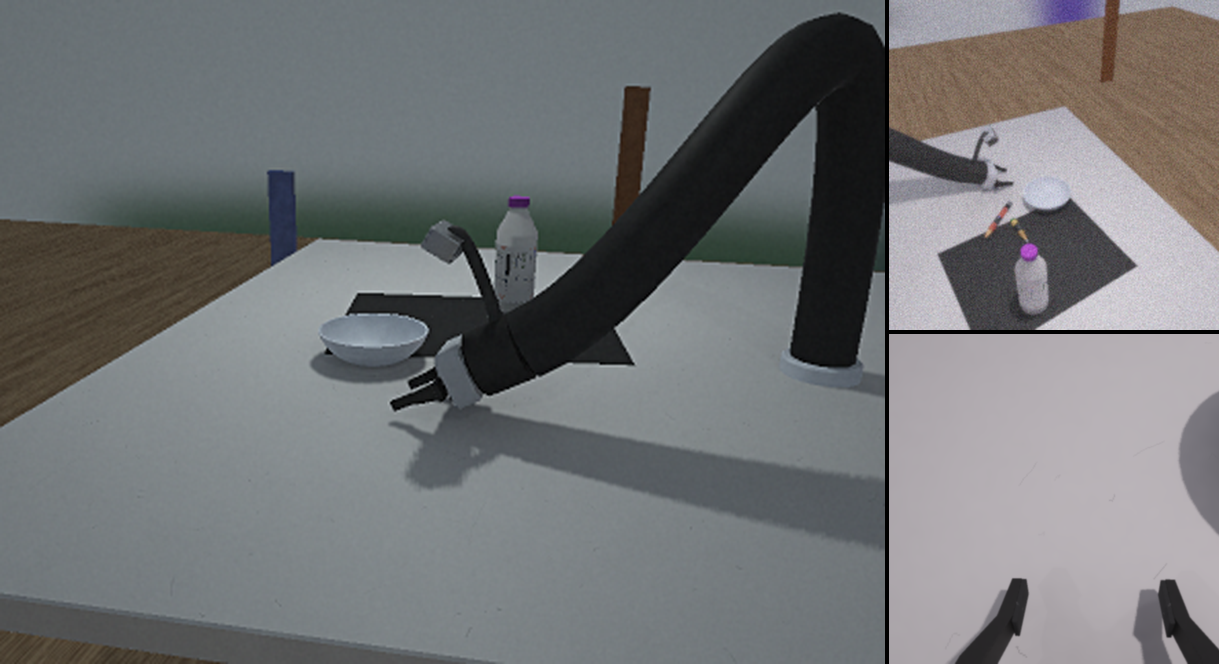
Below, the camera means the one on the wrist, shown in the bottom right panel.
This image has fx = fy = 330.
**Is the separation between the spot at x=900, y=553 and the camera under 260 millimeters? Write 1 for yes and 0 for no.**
1

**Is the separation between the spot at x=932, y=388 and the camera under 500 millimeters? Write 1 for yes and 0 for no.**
1

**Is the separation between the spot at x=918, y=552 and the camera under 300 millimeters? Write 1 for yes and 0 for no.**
1

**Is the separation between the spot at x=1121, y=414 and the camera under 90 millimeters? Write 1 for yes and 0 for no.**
0

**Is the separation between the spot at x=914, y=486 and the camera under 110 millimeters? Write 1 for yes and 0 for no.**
0

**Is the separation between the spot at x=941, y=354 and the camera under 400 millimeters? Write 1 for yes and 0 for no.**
1

